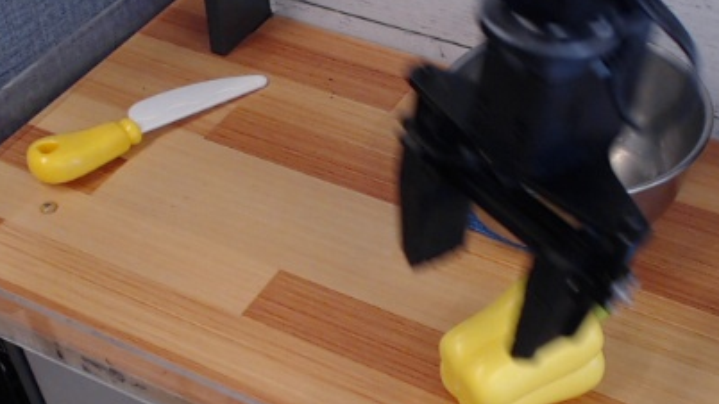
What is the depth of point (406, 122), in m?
0.375
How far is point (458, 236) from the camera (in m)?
0.398
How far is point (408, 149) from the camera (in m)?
0.363
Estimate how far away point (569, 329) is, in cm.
36.5
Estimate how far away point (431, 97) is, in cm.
35.4
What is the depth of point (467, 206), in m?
0.390
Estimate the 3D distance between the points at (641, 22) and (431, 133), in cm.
8.0
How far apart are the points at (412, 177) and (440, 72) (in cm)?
3.7
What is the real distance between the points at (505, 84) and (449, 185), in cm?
6.5
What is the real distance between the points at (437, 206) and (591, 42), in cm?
9.8
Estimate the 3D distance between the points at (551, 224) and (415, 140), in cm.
5.5
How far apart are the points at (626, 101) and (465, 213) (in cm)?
7.9
